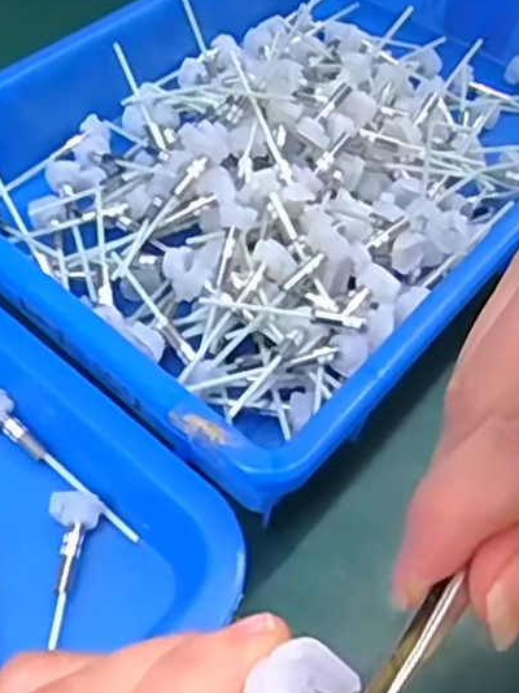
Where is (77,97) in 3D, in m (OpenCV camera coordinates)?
(-0.099, -0.135, 0.432)

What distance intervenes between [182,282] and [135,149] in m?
0.105

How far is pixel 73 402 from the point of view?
32.5cm

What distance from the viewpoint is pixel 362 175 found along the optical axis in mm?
401

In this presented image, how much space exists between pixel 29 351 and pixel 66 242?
0.067 m

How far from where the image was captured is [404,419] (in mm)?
364

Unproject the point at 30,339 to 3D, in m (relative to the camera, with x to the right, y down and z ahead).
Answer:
(-0.094, -0.004, 0.336)

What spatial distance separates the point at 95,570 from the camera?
317mm

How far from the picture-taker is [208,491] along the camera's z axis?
1.001 ft

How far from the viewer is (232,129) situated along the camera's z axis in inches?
15.04

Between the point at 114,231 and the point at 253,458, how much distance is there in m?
0.159

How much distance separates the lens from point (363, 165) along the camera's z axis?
0.398m

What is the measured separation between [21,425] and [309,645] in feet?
0.726

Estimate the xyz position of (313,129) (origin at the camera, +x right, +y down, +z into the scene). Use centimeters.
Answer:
(2.6, -10.6, 39.1)

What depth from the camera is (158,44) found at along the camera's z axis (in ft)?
1.518

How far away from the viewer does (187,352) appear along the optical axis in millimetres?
342

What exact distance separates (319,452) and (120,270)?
13.1cm
